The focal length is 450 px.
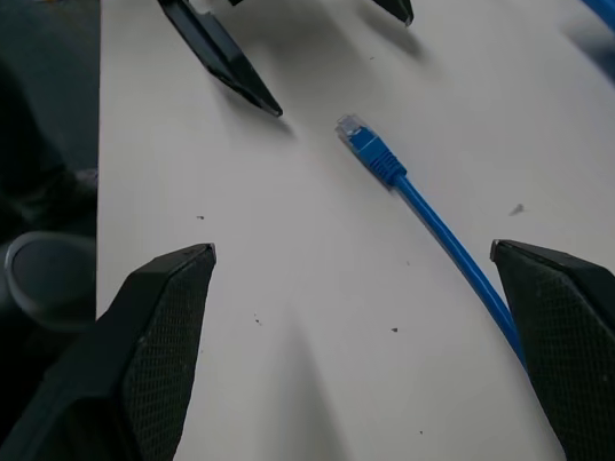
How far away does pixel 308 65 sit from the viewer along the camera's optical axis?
227 mm

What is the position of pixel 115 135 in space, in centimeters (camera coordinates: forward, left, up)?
(22.2, 9.5, 4.7)

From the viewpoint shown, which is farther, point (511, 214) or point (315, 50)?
point (315, 50)

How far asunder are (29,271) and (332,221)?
25.0 centimetres

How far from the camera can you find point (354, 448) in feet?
0.451

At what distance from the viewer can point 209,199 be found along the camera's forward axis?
0.634 feet

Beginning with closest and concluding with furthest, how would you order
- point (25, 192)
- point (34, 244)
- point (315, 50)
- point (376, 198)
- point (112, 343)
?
point (112, 343)
point (376, 198)
point (315, 50)
point (34, 244)
point (25, 192)

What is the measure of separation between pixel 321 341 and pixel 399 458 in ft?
0.140

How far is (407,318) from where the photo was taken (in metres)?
0.155

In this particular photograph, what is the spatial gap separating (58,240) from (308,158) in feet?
0.814

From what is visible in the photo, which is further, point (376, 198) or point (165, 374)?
point (376, 198)

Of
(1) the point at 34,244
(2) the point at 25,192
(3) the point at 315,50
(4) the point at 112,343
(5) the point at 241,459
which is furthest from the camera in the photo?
(2) the point at 25,192

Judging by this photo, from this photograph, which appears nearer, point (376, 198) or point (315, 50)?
point (376, 198)

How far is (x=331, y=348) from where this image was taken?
0.505 feet

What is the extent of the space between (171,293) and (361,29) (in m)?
0.205

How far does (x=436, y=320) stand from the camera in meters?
0.153

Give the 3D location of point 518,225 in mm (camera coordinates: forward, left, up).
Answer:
(166, -78, 2)

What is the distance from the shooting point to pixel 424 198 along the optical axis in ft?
0.583

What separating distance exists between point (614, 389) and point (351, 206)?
0.407 ft

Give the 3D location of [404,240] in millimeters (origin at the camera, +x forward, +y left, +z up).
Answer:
(170, -37, -4)

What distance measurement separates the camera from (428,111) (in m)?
0.200

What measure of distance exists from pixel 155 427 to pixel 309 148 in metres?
0.149

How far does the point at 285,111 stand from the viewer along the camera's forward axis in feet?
0.697
